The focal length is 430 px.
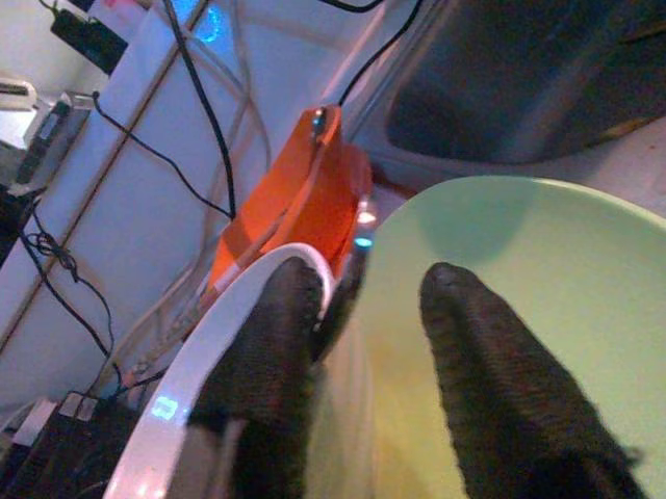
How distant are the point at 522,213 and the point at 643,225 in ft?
0.144

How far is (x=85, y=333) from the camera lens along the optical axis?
1.716 feet

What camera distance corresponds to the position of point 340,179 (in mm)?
301

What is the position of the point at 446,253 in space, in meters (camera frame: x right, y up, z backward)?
(0.049, -0.002, -0.185)

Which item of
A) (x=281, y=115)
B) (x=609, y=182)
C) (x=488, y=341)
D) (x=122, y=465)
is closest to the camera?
(x=488, y=341)

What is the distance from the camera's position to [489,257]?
16.3cm

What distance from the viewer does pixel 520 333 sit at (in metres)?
0.071

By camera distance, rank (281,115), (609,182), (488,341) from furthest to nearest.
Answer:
(281,115) → (609,182) → (488,341)

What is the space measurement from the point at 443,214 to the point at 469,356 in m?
0.132

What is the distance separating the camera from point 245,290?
0.218m

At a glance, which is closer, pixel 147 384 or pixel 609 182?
pixel 609 182

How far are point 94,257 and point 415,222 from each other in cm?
42.6

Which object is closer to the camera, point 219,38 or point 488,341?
point 488,341

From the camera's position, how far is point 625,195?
138 millimetres

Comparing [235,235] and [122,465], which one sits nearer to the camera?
[122,465]

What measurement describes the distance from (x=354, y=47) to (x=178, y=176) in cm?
25.1

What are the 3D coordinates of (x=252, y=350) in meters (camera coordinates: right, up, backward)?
(-0.013, -0.016, -0.068)

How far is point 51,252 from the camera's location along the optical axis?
1.526 feet

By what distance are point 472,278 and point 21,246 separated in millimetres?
534

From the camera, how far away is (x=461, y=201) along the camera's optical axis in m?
0.189

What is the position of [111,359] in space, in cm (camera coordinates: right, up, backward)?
(-28.6, -14.0, -53.6)

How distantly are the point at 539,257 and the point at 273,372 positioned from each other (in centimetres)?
11.3

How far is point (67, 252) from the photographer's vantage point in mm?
467
